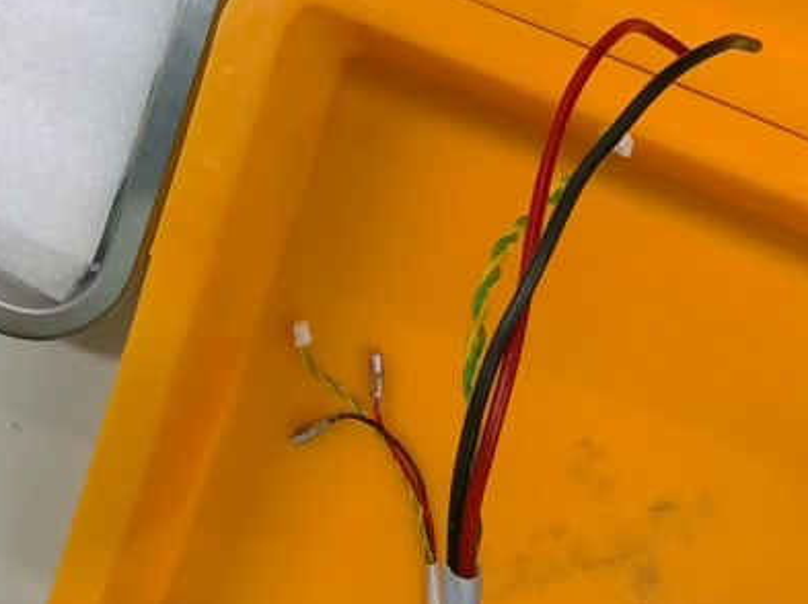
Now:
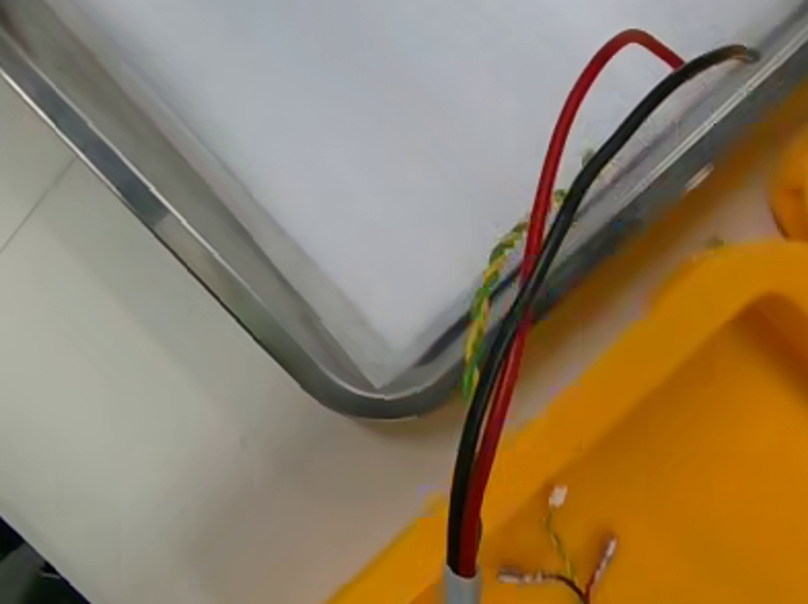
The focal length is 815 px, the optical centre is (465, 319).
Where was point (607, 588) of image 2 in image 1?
[398, 409]
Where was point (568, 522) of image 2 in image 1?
[329, 357]
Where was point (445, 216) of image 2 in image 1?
[61, 111]
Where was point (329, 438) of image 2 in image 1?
[82, 379]
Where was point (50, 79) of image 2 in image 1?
out of view
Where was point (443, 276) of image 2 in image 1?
[88, 170]
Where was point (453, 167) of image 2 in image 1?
[44, 59]
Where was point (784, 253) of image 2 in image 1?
out of view
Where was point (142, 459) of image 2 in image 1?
out of view
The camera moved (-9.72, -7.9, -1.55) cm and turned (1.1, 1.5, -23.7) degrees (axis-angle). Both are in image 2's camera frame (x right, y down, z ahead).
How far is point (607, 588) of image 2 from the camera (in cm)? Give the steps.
Match in image 1: (398, 409)
Lens distortion: small
Corrected for the turn = (398, 409) rotated by (-1.1, -1.5, 23.7) degrees = (343, 386)
Shift in x = 343 - 607 = -264 px
Pixels from centre = 343 - 465 = -122 px
Depth = (focal length * move right - pixels from centre * move ahead) / shift = (815 * (-9.72) - (-122) * (-1.55)) / (-264) = (-7921.8 - 189.1) / (-264) = -8110.9 / (-264) = 30.7 cm
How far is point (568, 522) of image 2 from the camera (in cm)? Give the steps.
Match in image 1: (329, 357)
Lens distortion: small
Corrected for the turn = (329, 357) rotated by (-1.1, -1.5, 23.7) degrees = (300, 310)
Shift in x = 300 - 568 = -268 px
Pixels from centre = 300 - 465 = -165 px
Depth = (focal length * move right - pixels from centre * move ahead) / shift = (815 * (-9.72) - (-165) * (-1.55)) / (-268) = (-7921.8 - 255.75) / (-268) = -8177.55 / (-268) = 30.5 cm
